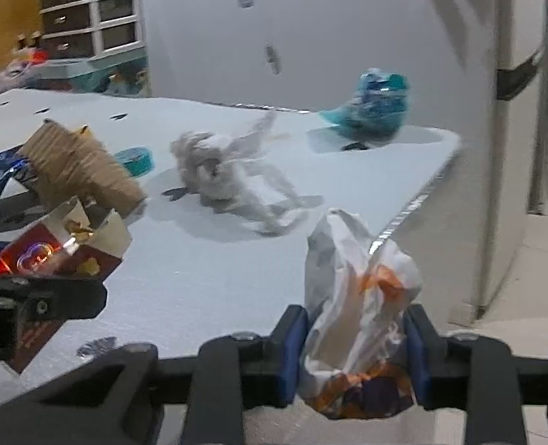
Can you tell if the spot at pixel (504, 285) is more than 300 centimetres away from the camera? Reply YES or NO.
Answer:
NO
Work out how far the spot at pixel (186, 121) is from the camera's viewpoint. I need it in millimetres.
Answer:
Roughly 678 millimetres from the viewpoint.
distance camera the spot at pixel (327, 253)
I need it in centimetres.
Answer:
Roughly 13.9 centimetres.
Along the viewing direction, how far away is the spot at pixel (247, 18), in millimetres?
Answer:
Depth: 1281 millimetres.
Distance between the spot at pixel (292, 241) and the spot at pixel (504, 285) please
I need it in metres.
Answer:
I get 1.285 metres.
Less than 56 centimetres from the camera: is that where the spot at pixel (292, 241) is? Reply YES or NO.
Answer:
YES
